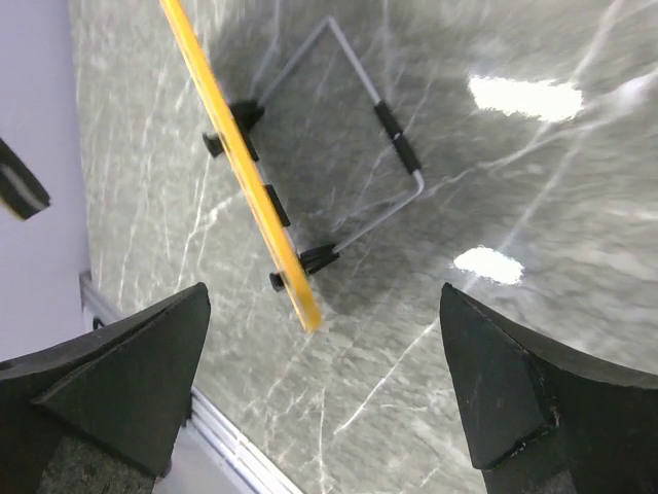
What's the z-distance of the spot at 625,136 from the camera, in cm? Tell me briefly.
From where the picture was taken, the spot at 625,136 is about 20.1 cm away.

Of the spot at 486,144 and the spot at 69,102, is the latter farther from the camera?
Yep.

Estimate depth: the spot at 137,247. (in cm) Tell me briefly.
Along the camera's viewing axis, the spot at 137,247 is 60.3 cm out.

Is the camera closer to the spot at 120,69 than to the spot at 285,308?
Nope.

